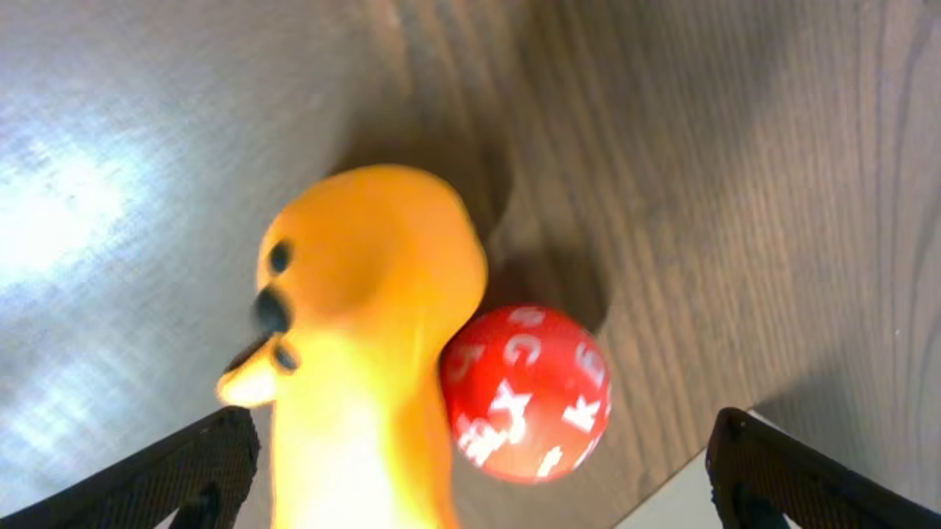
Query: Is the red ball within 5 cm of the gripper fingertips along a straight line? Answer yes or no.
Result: No.
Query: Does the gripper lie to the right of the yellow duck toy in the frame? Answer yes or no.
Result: Yes.
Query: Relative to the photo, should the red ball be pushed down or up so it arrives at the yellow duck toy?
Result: Up.
